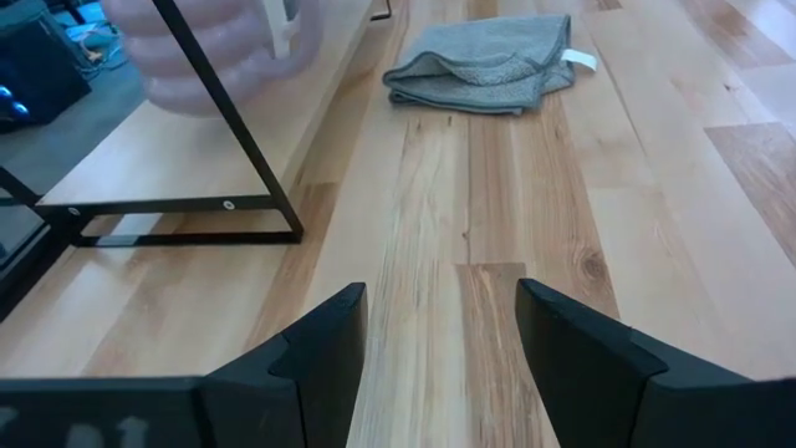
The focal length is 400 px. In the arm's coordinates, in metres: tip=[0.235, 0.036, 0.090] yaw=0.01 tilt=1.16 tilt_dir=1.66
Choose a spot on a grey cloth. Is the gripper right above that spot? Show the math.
Grey cloth: at (481, 66)
Going straight down, the gripper lands at: (465, 434)
Error right in the picture ≈ 0.050 m
Error up in the picture ≈ 0.298 m
Picture right, in the arm's axes = (cos(yaw), sin(yaw)) = (cos(0.01), sin(0.01)) = (1.000, 0.010)
Picture up, in the arm's axes = (-sin(yaw), cos(yaw)) = (-0.010, 1.000)
Move = error right · picture right + error up · picture up = 0.050 · (1.000, 0.010) + 0.298 · (-0.010, 1.000) = (0.047, 0.298) m
Target = tip + move = (0.235, 0.036) + (0.047, 0.298) = (0.282, 0.334) m
Length of the move = √(0.047² + 0.298²) = 0.302 m
Lined up (within 0.02 m)? 0.302 ≥ 0.02, so no
